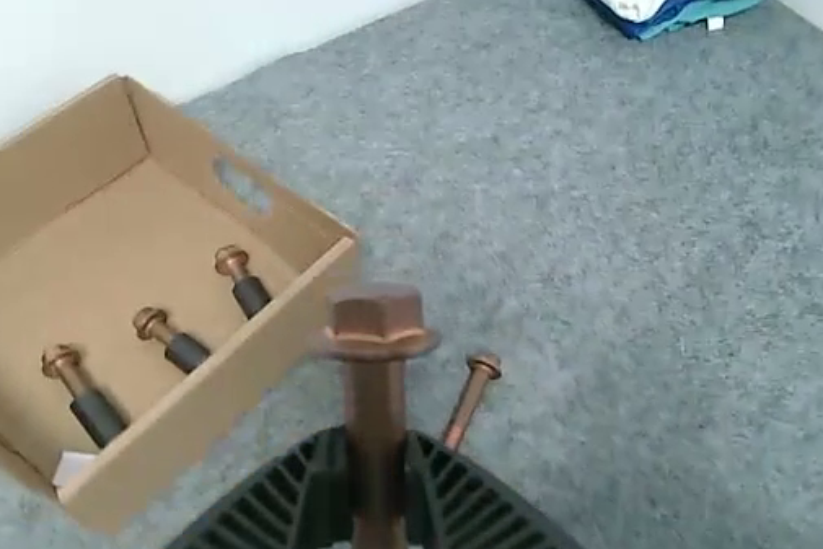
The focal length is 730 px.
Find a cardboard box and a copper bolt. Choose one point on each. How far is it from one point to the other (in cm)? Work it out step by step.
Cardboard box: pixel (96, 219), depth ≈ 46.1 cm
Copper bolt: pixel (61, 362), depth ≈ 39.3 cm
Gap in the image plane ≈ 8.7 cm
Depth gap = 46.1 - 39.3 = 6.8 cm
Distance = √(gap in the image plane² + depth gap²) = √(8.7² + 6.8²) = 11.0 cm
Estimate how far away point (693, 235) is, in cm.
49.4
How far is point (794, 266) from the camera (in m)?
0.488
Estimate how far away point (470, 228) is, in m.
0.482
